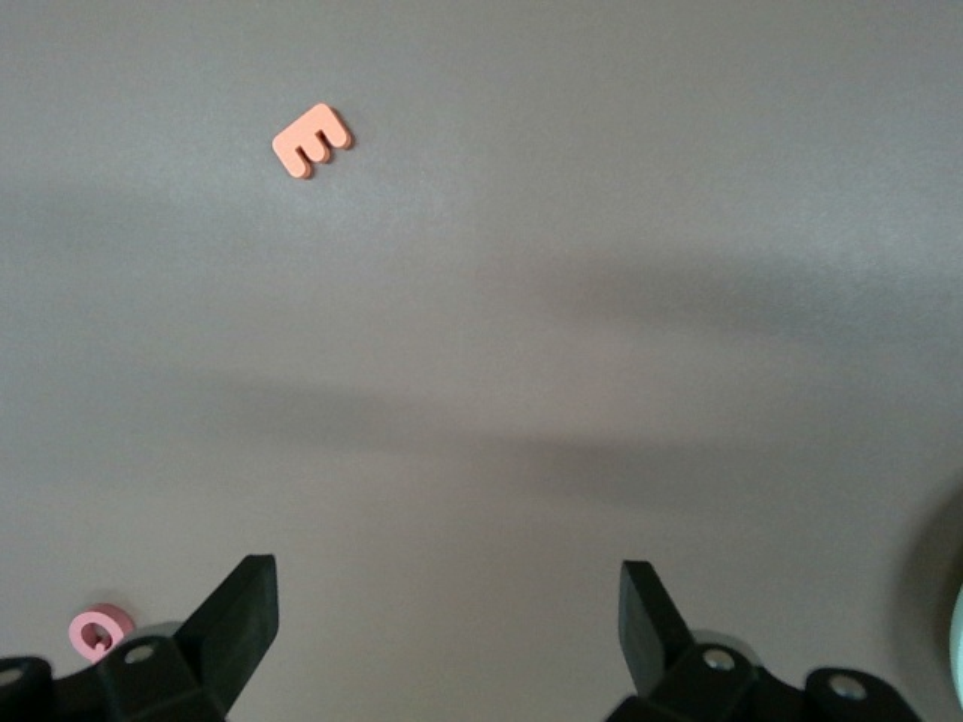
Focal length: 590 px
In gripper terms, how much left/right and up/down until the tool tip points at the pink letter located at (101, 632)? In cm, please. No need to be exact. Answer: 21 centimetres left, then 10 centimetres down
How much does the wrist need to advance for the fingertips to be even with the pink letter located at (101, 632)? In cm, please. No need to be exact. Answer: 16 centimetres
